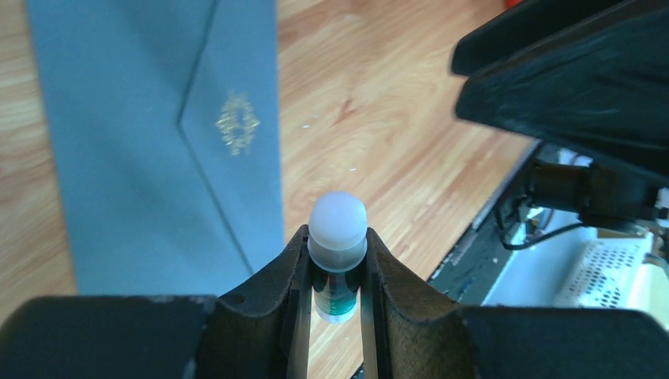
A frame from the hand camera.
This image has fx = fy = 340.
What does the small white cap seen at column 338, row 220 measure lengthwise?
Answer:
Approximately 25 millimetres.
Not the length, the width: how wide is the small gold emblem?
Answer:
Approximately 20 millimetres.
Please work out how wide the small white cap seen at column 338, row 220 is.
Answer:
Approximately 16 millimetres.
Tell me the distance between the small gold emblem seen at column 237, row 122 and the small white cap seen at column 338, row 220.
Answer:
Approximately 122 millimetres.
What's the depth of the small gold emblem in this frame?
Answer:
Approximately 193 millimetres.
